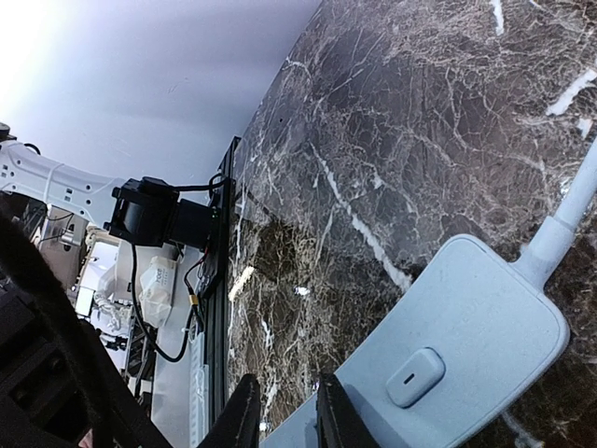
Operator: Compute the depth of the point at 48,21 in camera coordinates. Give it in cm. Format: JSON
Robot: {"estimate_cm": 36.2}
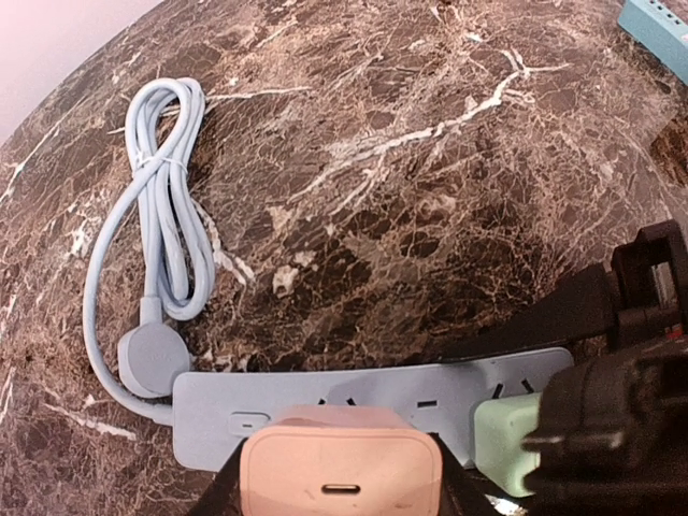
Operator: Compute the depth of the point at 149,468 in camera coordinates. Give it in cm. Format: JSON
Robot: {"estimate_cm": 16.1}
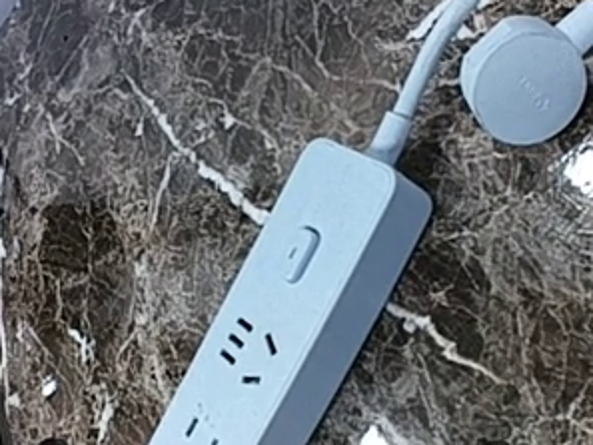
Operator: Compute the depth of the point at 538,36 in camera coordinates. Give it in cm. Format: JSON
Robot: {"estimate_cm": 17.9}
